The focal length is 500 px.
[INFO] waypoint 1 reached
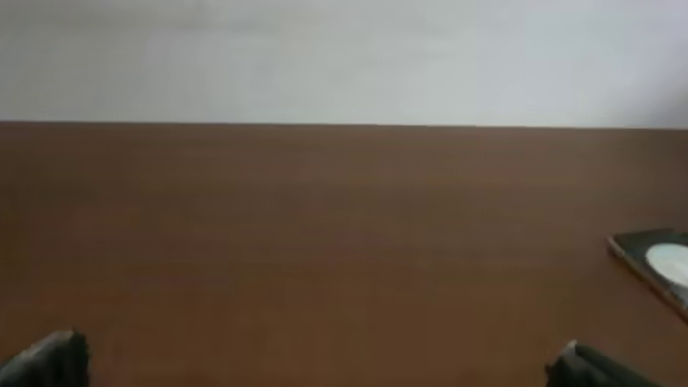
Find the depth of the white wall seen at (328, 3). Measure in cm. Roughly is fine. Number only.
55
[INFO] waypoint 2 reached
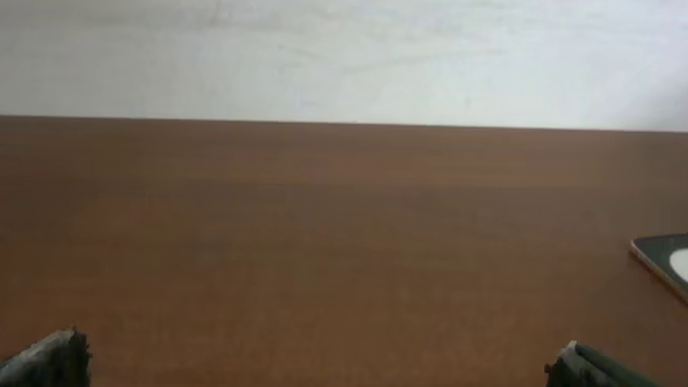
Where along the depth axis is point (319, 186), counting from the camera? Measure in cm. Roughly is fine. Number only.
49
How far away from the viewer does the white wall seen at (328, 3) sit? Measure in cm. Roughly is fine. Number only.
55
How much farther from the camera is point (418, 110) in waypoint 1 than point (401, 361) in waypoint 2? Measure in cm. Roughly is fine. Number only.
30
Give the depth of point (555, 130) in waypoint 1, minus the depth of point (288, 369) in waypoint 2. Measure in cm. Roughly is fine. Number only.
32
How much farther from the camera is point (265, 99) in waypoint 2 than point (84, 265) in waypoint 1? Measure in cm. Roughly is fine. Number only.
23
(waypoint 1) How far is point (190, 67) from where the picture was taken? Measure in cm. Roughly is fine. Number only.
58
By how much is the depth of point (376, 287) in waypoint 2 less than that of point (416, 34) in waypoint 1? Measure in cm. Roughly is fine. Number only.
20
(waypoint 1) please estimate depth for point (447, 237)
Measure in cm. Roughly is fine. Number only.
42
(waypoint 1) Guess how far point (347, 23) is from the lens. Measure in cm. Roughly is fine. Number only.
56
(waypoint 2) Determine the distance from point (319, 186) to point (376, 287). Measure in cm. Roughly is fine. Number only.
15
